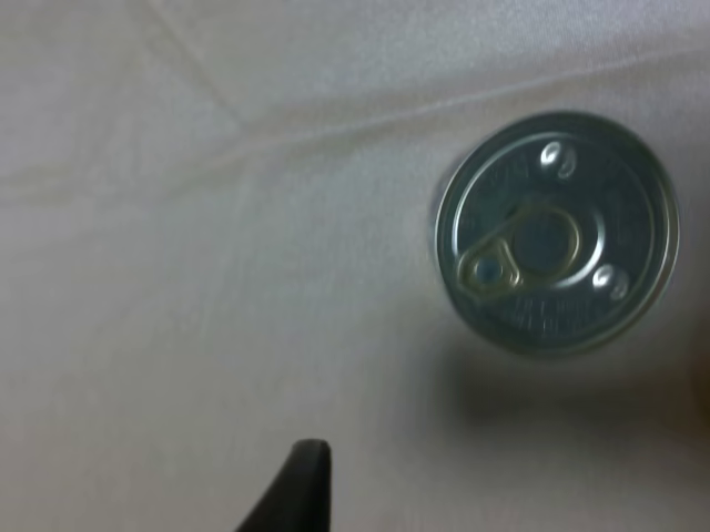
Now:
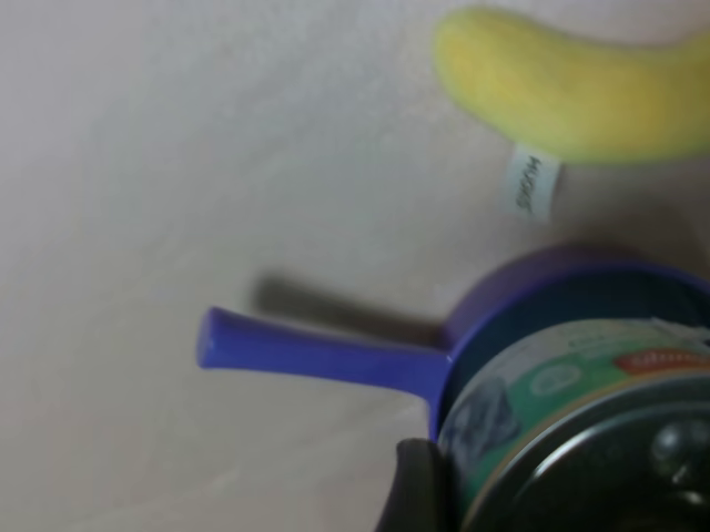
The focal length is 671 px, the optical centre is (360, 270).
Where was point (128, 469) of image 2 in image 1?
out of view
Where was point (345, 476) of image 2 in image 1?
out of view
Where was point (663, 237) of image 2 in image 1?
out of view
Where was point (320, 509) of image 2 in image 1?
out of view
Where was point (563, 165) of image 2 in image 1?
out of view
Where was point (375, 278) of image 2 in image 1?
out of view
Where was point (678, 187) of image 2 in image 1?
out of view
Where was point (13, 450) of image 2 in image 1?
out of view
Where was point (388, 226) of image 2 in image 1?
out of view
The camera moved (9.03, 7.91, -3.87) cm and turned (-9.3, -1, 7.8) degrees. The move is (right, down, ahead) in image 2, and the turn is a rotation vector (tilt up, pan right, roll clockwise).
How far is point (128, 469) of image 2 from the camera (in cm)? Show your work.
In image 1: out of view, so can't triangulate
Depth by eye ≈ 33.4 cm
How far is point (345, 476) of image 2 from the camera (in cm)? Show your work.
In image 1: out of view, so can't triangulate
Depth by eye ≈ 33.9 cm
